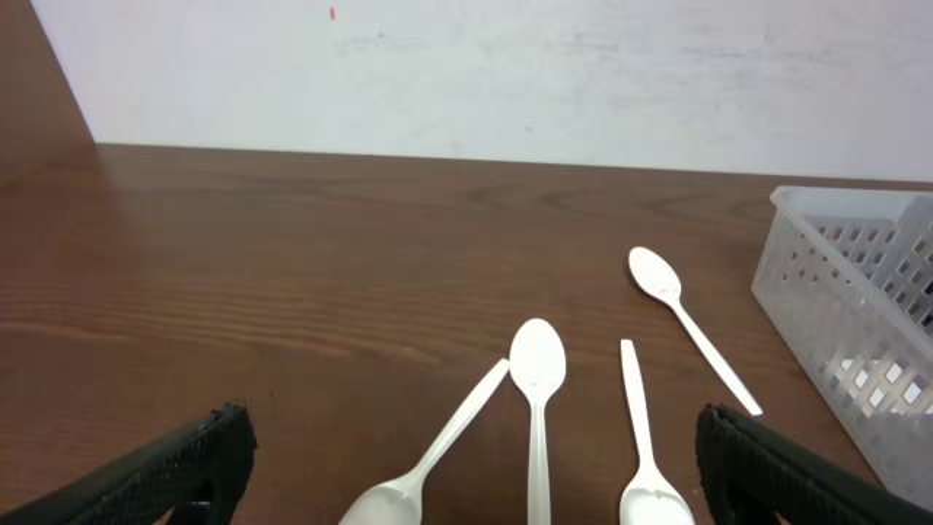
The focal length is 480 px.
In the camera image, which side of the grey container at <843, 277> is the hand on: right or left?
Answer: left
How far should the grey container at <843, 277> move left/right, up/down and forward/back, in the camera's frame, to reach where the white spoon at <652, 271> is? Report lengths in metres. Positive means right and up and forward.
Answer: [-0.07, 0.00, 0.12]
